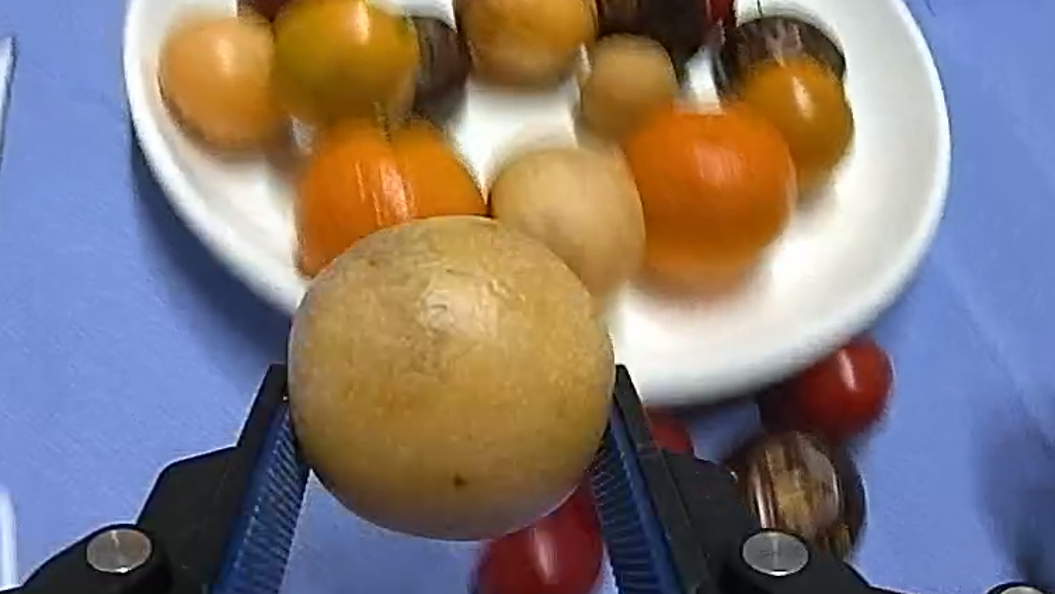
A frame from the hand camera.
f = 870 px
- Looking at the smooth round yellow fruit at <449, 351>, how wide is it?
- Around 3.9 centimetres
